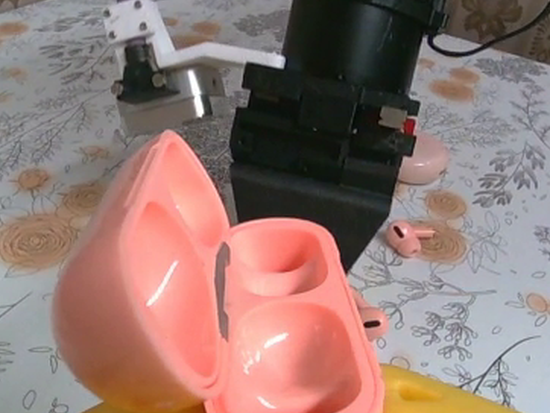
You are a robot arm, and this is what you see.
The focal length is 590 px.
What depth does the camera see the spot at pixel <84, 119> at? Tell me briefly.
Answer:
0.415 m or so.
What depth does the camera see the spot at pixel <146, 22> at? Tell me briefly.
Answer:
0.234 m or so.
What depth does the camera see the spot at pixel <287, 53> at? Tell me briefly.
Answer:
0.239 m or so.
